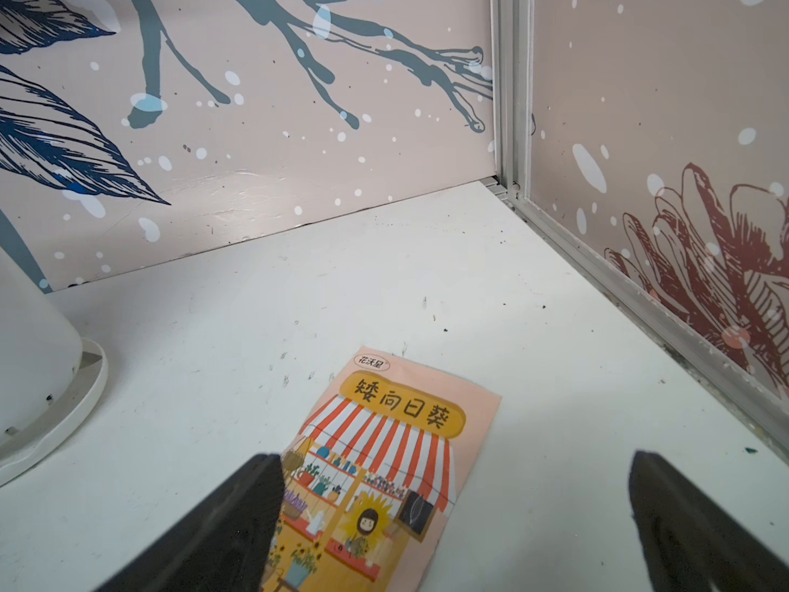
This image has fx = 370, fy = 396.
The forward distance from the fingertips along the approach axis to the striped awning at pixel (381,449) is 3 inches.
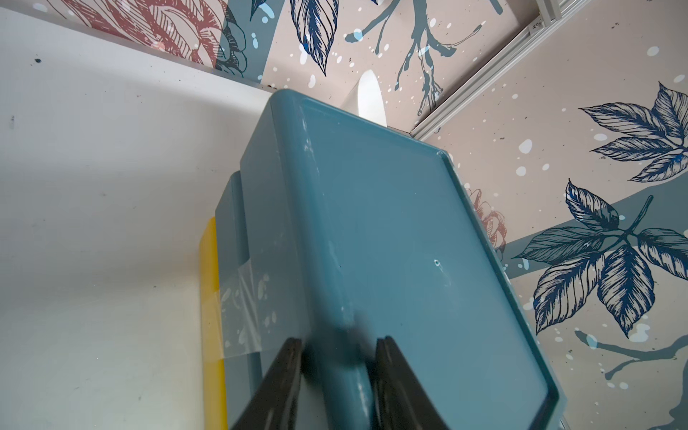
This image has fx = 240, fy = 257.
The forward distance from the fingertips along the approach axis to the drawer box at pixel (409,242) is 3 inches.
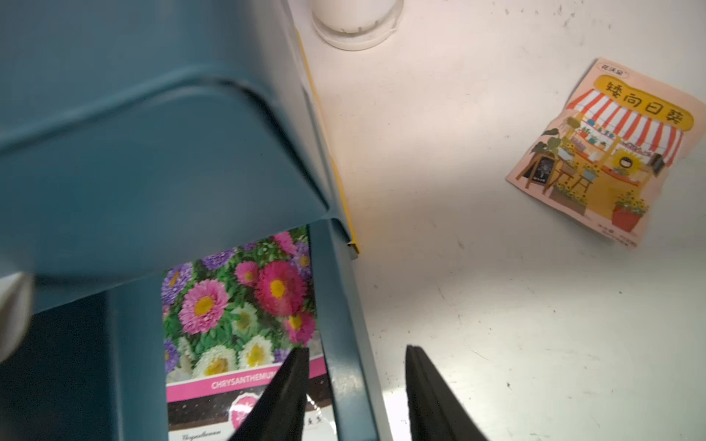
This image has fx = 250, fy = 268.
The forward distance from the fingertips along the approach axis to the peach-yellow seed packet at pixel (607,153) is 7 inches.
